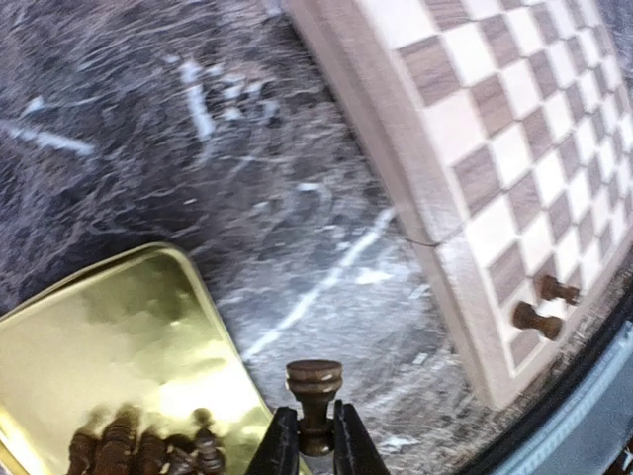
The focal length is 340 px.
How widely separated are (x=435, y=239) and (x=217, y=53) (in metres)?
0.133

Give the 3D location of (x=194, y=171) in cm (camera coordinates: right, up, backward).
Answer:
(-5.0, 3.0, -14.3)

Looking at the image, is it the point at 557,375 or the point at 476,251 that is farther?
the point at 557,375

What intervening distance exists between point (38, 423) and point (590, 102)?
1.390 feet

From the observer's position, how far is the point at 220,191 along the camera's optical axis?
14.7cm

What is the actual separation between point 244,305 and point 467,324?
0.117 m

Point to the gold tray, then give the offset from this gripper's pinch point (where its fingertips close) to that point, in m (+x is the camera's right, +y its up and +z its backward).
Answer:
(120, 326), offset (-0.091, 0.013, -0.047)

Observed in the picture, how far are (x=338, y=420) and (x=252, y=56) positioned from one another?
5.89 inches

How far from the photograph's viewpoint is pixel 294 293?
0.533ft

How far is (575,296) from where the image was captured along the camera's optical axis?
15.8 centimetres

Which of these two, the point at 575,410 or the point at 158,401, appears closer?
the point at 158,401

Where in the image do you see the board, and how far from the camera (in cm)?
(515, 148), 15.8 cm

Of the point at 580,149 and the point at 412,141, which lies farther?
the point at 580,149

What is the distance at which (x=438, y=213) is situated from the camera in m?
0.148

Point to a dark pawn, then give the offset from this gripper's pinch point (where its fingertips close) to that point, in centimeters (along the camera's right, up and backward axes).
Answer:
(313, 386), offset (-0.1, 1.6, 1.0)

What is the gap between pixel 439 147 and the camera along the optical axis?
0.143 meters

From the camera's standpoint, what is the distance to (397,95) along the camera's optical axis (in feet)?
0.437

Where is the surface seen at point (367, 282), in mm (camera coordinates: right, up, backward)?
(31, -23, -172)

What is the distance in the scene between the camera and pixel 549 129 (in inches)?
6.52

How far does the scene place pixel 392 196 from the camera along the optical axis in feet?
0.529
